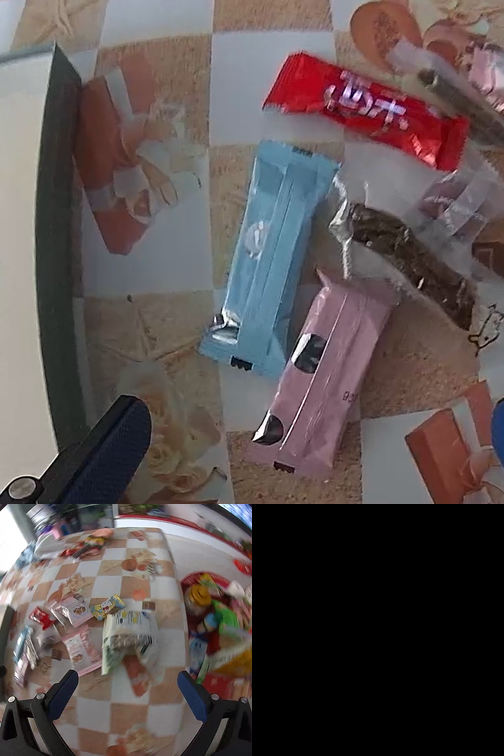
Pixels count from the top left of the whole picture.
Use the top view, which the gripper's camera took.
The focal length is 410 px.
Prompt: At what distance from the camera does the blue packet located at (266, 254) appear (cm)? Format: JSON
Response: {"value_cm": 16.9}

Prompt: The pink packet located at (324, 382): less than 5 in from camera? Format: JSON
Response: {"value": false}

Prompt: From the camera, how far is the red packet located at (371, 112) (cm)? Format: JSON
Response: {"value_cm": 17.1}

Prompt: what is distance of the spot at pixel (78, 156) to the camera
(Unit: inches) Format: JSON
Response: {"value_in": 7.3}

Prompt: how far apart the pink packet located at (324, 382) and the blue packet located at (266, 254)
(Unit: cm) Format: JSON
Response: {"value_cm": 5.9}

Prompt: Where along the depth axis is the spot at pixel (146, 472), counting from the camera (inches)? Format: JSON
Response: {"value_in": 6.8}

